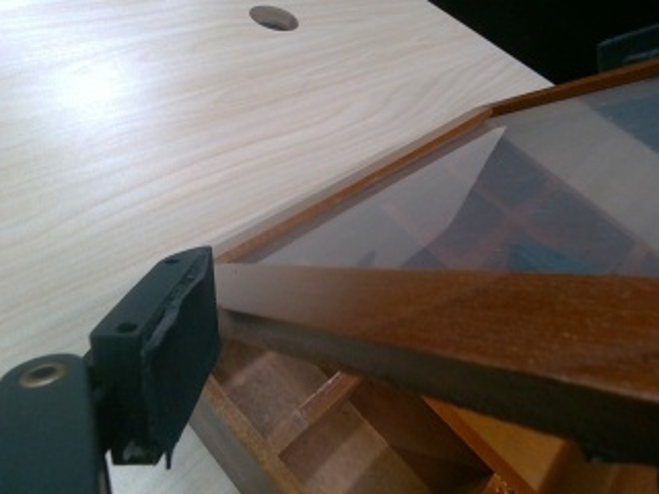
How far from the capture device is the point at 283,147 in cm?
32.4

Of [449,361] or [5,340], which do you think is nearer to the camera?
[449,361]

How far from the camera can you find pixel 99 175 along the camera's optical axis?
263 mm

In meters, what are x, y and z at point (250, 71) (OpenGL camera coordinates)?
(-0.067, 0.148, -0.373)

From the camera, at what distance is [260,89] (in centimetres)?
36.2

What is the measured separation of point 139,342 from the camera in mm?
72

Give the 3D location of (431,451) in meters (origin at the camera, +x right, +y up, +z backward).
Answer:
(0.046, -0.092, -0.202)

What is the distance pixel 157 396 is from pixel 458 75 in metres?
0.48

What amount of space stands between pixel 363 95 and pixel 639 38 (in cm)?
20.3

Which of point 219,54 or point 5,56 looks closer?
point 5,56

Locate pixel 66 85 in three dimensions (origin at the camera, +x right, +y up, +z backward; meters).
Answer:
(-0.182, 0.112, -0.303)

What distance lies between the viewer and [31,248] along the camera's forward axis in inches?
8.79

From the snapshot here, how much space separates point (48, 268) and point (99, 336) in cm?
17.9

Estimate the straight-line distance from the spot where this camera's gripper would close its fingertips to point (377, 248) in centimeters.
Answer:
8.8

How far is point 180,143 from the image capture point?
0.30 meters

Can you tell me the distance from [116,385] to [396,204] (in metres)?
0.18

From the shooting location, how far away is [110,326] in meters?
0.07

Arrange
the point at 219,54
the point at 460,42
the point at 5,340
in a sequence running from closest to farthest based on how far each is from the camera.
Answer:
the point at 5,340
the point at 219,54
the point at 460,42

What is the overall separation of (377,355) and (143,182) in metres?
0.23

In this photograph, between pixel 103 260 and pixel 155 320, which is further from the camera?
pixel 103 260

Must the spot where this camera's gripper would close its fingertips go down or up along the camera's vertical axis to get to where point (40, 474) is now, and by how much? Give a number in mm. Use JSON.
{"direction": "down", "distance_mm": 19}

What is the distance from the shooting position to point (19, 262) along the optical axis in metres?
0.22

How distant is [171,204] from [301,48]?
0.767ft

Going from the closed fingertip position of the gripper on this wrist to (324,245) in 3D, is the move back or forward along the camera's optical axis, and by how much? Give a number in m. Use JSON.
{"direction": "forward", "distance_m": 0.089}

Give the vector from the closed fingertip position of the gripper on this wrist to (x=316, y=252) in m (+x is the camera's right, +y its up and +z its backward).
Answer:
(-0.013, 0.005, -0.086)

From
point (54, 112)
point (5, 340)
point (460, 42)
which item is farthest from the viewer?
point (460, 42)

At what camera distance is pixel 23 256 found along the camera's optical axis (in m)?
0.22
